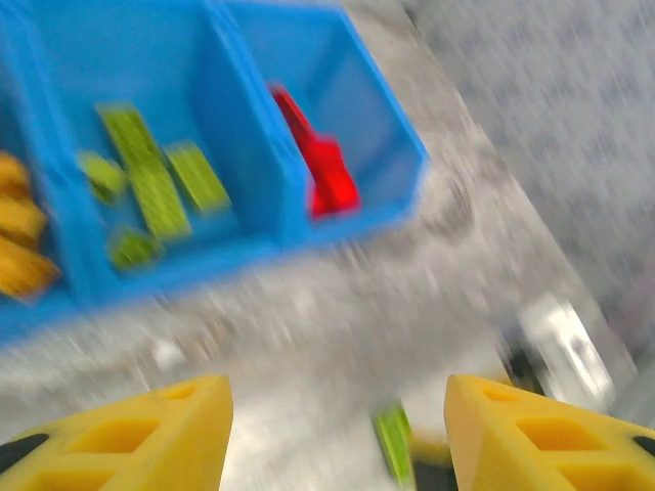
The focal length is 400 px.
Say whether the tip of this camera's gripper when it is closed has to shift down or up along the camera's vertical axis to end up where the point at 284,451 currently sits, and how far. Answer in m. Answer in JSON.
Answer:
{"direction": "down", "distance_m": 0.134}

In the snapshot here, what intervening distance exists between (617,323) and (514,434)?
0.757 m

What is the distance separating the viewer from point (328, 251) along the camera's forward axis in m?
0.433

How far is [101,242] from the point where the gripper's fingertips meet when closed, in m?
0.209

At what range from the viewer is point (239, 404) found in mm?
329

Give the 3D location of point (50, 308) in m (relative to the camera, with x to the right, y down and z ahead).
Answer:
(-0.176, 0.039, 0.249)

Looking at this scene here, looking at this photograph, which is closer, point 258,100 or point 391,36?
point 258,100

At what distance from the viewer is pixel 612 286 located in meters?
0.657

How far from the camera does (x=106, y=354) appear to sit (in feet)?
0.993

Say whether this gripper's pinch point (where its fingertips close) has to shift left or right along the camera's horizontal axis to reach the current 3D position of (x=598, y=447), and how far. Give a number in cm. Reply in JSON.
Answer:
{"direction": "right", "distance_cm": 4.0}

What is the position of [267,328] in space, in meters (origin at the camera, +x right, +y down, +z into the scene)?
(-0.059, 0.076, 0.367)

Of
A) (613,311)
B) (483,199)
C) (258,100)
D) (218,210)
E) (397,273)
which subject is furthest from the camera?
(613,311)

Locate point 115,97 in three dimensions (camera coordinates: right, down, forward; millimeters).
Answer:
(-210, -143, 384)

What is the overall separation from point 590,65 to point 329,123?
429 mm

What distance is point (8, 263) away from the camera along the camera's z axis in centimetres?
27.9

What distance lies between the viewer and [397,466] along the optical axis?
0.355m

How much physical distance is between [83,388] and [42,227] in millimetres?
121

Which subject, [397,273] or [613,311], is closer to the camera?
[397,273]

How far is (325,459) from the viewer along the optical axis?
0.340 m

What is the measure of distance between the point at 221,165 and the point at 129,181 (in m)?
0.084

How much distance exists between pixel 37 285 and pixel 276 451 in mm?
220

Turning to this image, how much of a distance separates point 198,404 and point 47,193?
215mm

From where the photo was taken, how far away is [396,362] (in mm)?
411

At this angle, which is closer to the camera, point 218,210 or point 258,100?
point 258,100

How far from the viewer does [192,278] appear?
30.4 cm

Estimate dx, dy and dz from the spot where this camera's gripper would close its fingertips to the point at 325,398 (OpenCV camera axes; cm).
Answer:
(-0.7, 10.3, 27.0)

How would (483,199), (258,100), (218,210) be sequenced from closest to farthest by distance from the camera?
(258,100), (218,210), (483,199)
